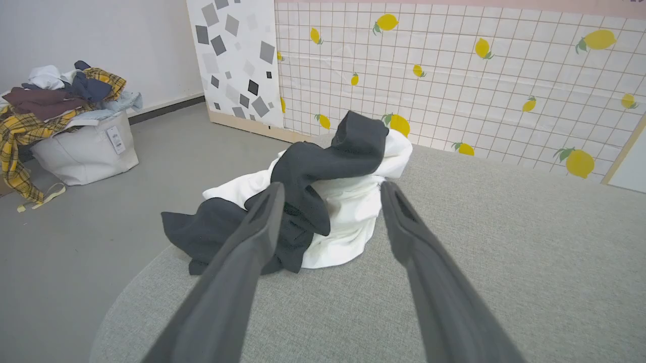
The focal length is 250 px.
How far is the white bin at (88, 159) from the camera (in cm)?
105.2
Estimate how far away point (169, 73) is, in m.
1.640
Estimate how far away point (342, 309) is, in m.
0.208
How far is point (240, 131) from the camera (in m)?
1.484
